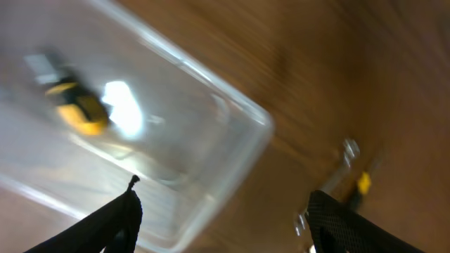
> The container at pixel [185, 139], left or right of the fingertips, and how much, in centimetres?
Just about 5.3 cm left.
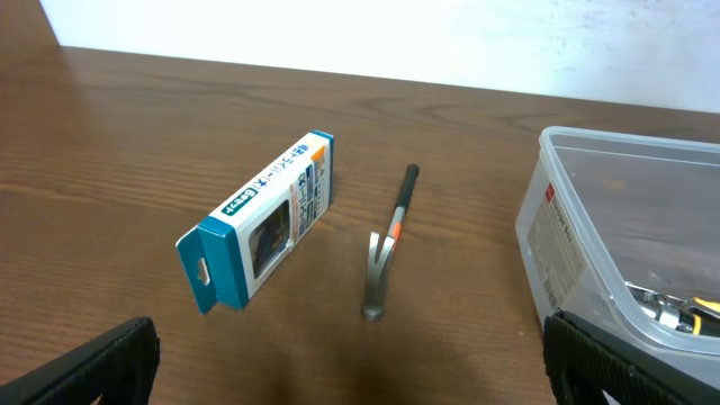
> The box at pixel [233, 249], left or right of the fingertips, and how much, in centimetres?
Just about 7.9 cm left.
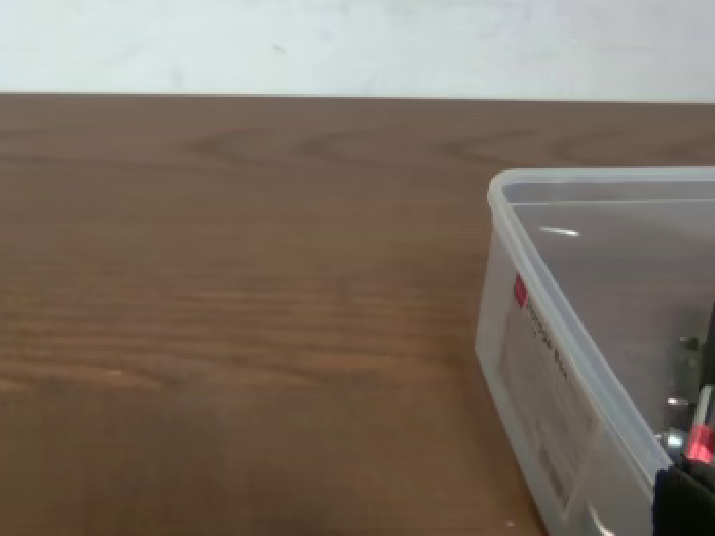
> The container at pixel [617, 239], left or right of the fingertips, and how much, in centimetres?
Just about 14.7 cm right.
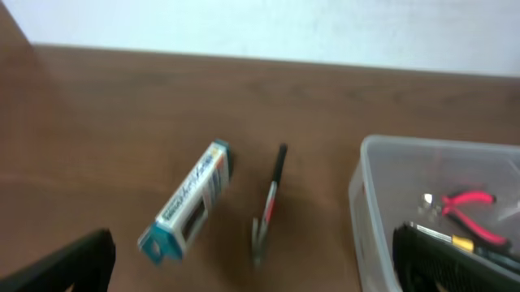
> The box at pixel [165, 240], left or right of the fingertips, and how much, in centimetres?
Just about 9.8 cm left.
